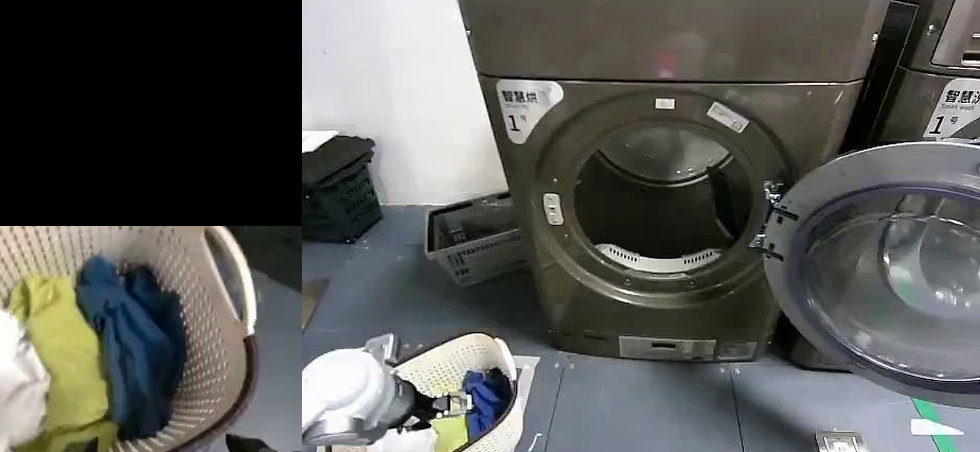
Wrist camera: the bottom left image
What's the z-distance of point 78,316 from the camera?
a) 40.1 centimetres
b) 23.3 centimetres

a)

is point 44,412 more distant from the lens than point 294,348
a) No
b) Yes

a)

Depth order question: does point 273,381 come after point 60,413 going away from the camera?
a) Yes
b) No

a)

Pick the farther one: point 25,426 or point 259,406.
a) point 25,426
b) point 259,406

b)

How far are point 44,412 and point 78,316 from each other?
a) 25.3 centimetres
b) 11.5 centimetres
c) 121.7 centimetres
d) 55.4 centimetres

b)

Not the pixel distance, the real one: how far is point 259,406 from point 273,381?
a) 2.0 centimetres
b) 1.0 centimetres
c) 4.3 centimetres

c)

